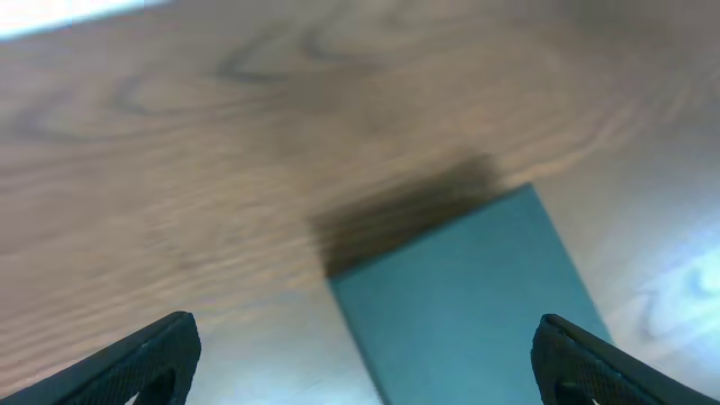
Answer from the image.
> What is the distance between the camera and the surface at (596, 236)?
43.1 centimeters.
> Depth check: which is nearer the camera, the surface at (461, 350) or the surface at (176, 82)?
The surface at (461, 350).
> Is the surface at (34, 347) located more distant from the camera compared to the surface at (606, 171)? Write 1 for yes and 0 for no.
0
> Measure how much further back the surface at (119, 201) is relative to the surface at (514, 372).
5.2 centimeters.
